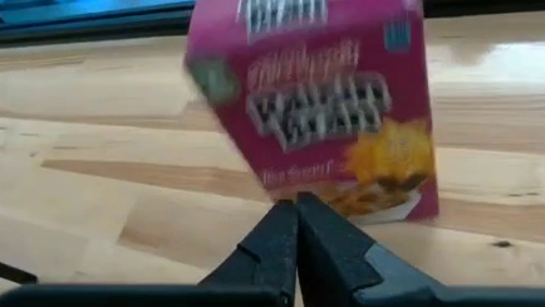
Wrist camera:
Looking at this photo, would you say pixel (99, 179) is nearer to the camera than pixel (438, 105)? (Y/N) N
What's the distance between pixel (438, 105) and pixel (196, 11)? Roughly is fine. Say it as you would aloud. one hundred fifty-six millimetres
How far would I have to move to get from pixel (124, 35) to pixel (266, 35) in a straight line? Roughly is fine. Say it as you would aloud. three hundred six millimetres
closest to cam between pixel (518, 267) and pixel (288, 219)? pixel (288, 219)
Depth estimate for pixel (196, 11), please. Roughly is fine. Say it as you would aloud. one hundred thirty-one millimetres
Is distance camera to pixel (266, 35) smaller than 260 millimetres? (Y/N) Y
